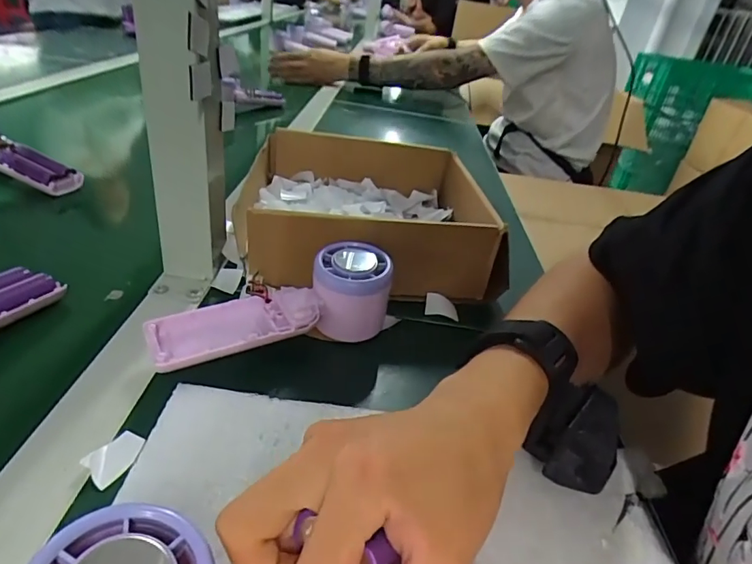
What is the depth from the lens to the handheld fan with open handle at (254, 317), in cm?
33.3
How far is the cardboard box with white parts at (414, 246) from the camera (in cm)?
47.5
